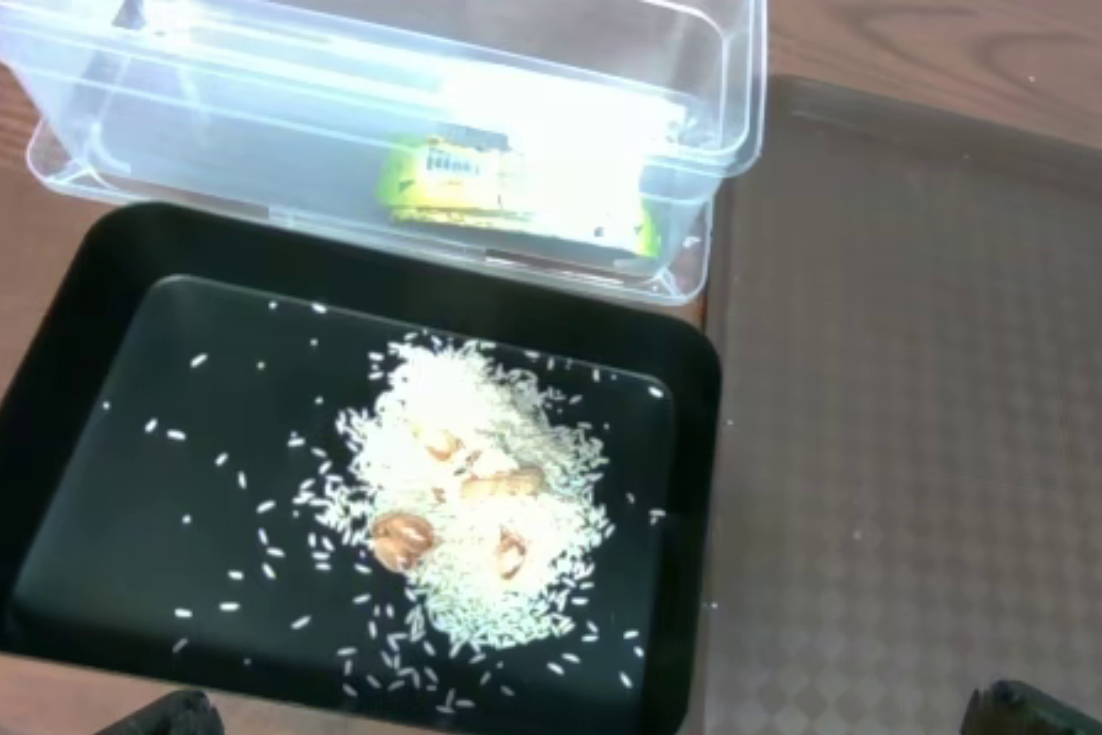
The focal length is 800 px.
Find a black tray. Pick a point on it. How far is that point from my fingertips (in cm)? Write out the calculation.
Where the fingertips would meet: pixel (582, 729), depth ≈ 9.5 cm
Black tray: pixel (67, 563), depth ≈ 31.3 cm
Ahead = object depth − fingertip depth = 31.3 − 9.5 = 21.8 cm
Right of the fingertips ≈ -20.5 cm
Down from the fingertips ≈ 1.3 cm
Distance = √(ahead² + right² + down²) = √(21.8² + (-20.5)² + 1.3²) = 30.0 cm
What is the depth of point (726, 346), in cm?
40.2
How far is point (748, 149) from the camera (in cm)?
31.8
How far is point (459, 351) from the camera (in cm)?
37.7
